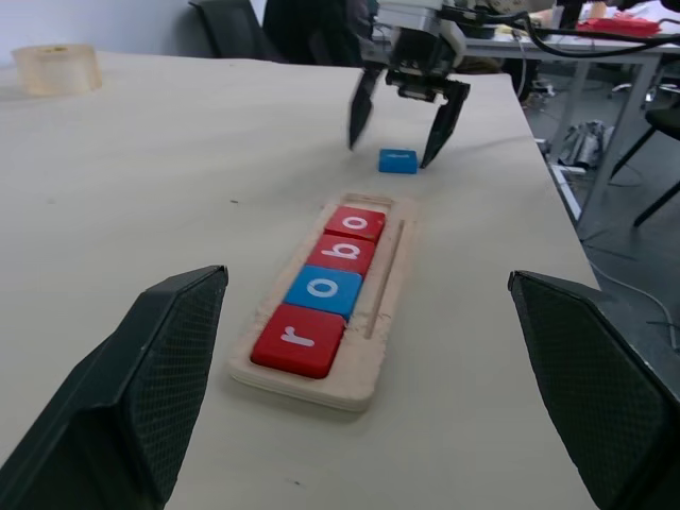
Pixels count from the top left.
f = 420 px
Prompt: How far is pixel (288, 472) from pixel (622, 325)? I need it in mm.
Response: Approx. 118mm

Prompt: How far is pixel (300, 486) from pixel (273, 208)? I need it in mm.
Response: Approx. 199mm

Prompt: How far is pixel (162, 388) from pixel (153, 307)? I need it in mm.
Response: Approx. 14mm

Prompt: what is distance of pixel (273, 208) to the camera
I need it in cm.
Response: Approx. 30.1cm

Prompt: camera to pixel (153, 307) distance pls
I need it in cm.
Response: Approx. 7.1cm

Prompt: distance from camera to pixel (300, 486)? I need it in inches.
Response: Approx. 5.5in

